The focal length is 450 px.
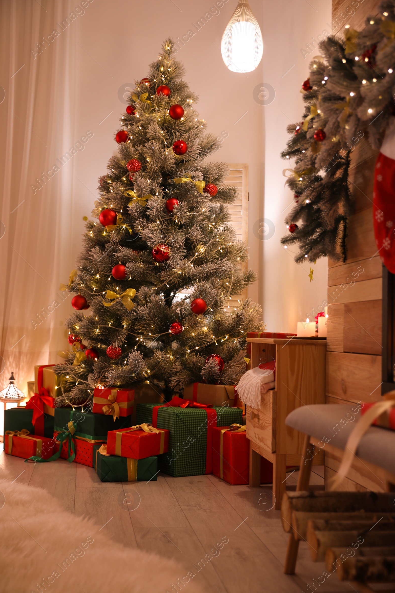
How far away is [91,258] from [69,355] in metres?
0.60

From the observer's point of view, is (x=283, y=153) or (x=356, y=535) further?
(x=283, y=153)

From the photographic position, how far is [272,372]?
1782 mm

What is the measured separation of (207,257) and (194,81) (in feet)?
5.54

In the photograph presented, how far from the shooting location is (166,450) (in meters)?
2.08

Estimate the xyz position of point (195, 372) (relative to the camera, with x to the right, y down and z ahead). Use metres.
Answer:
(-0.01, 0.41, 2.40)

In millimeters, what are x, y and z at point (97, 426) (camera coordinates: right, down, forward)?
(-496, 643, 2203)

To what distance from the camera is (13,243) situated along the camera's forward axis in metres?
3.04

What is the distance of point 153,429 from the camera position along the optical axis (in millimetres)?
2048

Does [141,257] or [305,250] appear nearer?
[305,250]

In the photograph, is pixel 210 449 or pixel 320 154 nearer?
pixel 320 154

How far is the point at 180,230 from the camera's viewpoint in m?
2.46

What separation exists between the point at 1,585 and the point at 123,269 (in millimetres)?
1543

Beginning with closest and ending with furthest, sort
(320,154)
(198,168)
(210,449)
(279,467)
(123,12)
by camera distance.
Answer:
(320,154)
(279,467)
(210,449)
(198,168)
(123,12)

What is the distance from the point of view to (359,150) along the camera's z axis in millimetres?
1543

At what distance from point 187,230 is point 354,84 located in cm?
135

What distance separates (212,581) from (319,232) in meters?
1.14

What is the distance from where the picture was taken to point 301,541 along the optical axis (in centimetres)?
143

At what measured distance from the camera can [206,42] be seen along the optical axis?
347 cm

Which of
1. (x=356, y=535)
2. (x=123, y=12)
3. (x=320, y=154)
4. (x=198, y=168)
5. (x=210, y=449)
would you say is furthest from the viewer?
(x=123, y=12)

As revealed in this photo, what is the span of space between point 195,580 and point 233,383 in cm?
124

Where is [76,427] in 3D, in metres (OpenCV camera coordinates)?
(-0.61, 0.67, 2.26)

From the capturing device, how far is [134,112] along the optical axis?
2.59 meters
